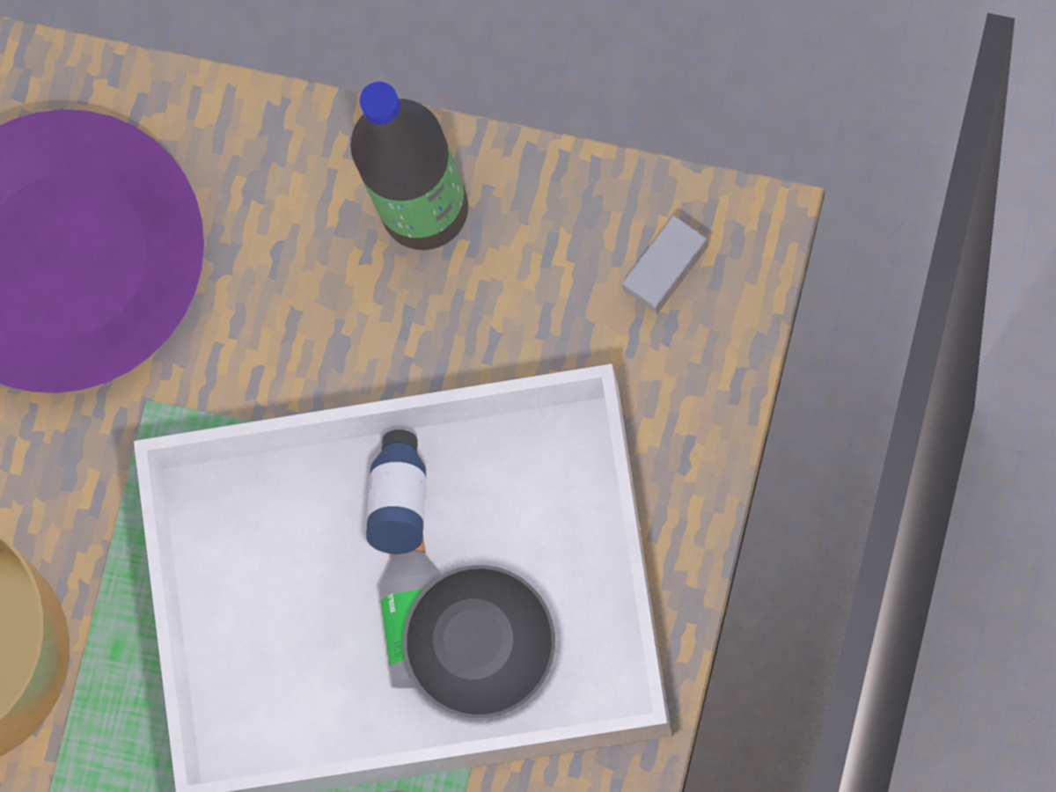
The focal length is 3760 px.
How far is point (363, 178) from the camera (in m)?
3.040
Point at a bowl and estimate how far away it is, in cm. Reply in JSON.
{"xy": [479, 641], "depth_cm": 306.3}
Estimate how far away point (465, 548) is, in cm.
313.0
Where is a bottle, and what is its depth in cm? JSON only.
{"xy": [407, 169], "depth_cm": 300.2}
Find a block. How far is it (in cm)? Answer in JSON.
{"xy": [664, 265], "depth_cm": 315.0}
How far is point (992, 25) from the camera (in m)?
2.678
